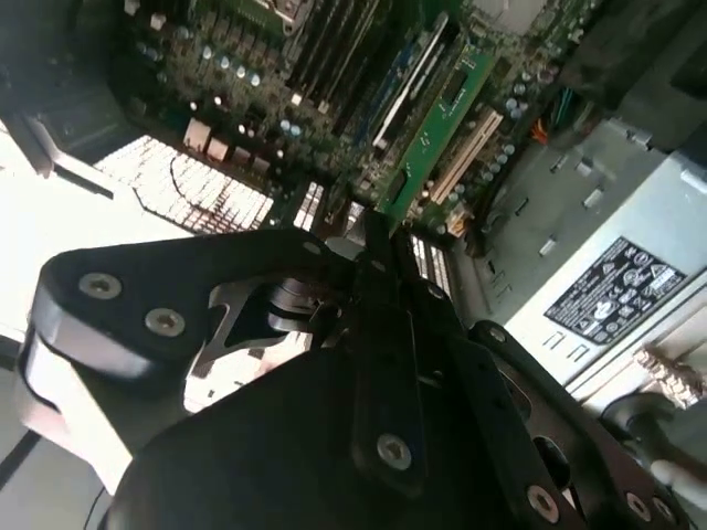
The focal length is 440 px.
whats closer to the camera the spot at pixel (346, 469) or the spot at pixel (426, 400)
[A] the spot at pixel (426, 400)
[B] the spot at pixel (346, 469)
[B] the spot at pixel (346, 469)
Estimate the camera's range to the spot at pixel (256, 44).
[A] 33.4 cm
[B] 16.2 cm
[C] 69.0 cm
[A] 33.4 cm
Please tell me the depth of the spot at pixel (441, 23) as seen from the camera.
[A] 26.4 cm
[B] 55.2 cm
[A] 26.4 cm
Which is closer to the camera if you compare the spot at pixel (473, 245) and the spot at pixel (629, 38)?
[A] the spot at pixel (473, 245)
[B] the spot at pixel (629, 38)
[B] the spot at pixel (629, 38)
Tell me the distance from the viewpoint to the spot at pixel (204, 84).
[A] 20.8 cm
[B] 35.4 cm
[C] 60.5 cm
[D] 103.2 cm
[B] 35.4 cm
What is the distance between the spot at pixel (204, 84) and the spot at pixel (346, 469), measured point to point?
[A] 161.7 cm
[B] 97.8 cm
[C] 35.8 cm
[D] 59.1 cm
[C] 35.8 cm
